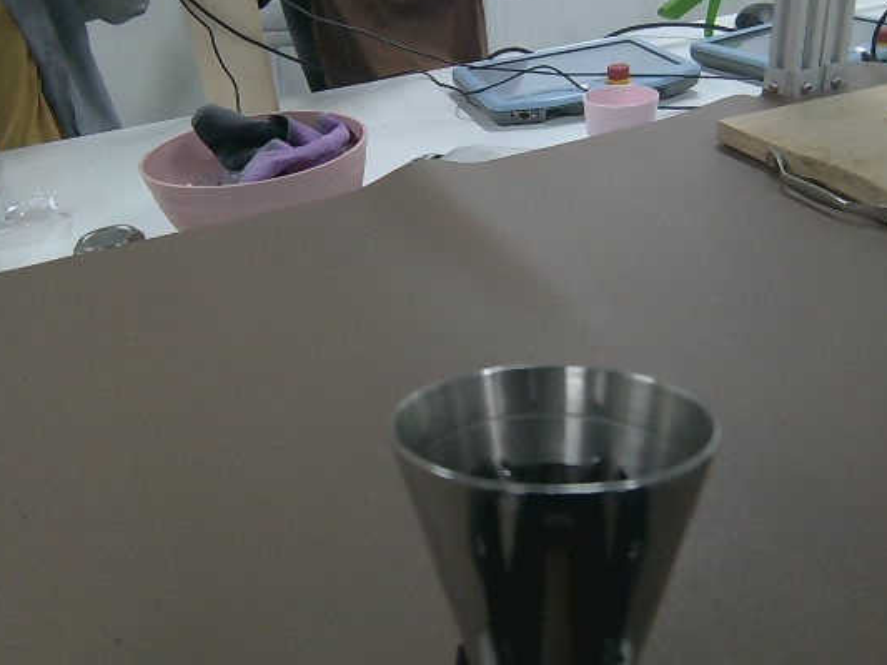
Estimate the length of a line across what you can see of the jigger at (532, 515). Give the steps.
Physical size ≈ 5.8 cm
Opposite edges: (418, 515), (689, 515)
Apparent size = 689 - 418 = 271 px
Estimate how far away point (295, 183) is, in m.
0.609
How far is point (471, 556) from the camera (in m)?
0.151
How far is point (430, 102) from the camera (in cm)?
110.4
